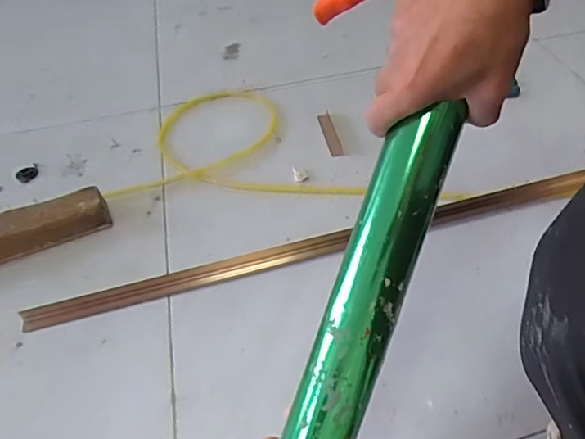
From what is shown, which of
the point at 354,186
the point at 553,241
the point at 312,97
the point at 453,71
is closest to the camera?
the point at 553,241

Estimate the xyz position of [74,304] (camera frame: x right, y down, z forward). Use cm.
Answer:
(-25.6, 10.5, 70.1)

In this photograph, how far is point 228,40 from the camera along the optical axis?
117.4 cm

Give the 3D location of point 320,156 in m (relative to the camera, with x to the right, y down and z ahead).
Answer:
(0.052, -0.100, 0.885)

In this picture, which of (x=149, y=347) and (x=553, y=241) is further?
(x=149, y=347)

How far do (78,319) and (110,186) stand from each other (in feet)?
0.910

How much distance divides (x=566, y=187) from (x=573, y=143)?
0.130m

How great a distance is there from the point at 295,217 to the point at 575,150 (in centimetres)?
47.3

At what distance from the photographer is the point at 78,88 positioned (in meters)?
1.736

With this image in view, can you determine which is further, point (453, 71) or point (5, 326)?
point (5, 326)

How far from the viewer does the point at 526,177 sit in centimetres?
84.8

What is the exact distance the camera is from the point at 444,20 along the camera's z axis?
0.329 meters

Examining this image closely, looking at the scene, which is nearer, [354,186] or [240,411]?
[240,411]

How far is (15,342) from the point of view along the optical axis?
690 millimetres

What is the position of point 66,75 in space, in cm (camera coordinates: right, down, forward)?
(-63.0, -40.8, 171.3)

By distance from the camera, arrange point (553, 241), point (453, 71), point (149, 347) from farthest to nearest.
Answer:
point (149, 347), point (453, 71), point (553, 241)

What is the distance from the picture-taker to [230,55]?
1153mm

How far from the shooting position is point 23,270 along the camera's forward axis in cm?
76.4

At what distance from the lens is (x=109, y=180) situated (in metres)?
0.919

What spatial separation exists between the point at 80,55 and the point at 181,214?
1.041 metres

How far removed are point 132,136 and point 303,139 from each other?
285 millimetres

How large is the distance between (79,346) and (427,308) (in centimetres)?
41.5

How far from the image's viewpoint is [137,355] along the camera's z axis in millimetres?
659
